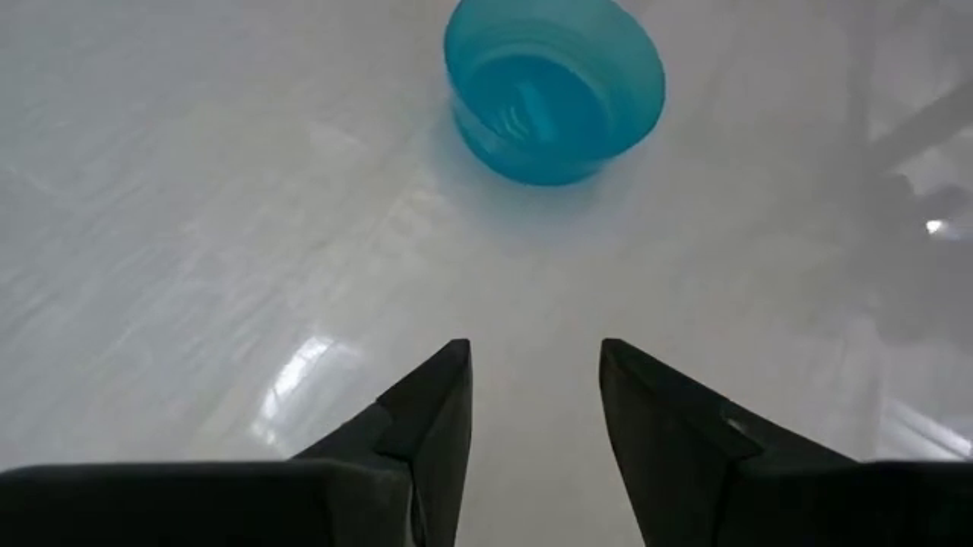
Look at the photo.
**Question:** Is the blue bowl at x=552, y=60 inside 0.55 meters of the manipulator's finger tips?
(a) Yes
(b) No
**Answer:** (a) Yes

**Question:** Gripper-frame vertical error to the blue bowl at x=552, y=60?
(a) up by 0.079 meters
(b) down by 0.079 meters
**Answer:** (a) up by 0.079 meters

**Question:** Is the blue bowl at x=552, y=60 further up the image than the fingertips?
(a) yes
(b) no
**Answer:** (a) yes

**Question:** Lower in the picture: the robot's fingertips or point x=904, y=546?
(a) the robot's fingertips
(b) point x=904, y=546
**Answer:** (b) point x=904, y=546

